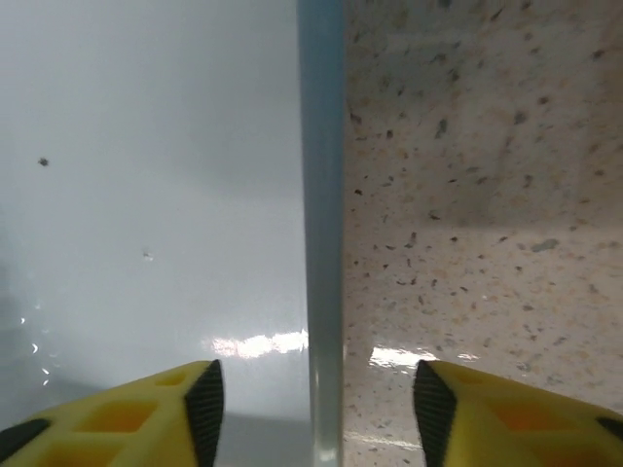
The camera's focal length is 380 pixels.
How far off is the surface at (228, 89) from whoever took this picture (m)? The surface at (228, 89) sits about 0.113 m away.
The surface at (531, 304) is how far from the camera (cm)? The camera is 11.6 cm from the surface at (531, 304).
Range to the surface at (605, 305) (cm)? The depth is 11.1 cm.
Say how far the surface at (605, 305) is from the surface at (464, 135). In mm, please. It comes to 67 mm.
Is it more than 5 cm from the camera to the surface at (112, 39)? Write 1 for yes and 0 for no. 1
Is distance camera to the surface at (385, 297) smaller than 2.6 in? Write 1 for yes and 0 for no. 0
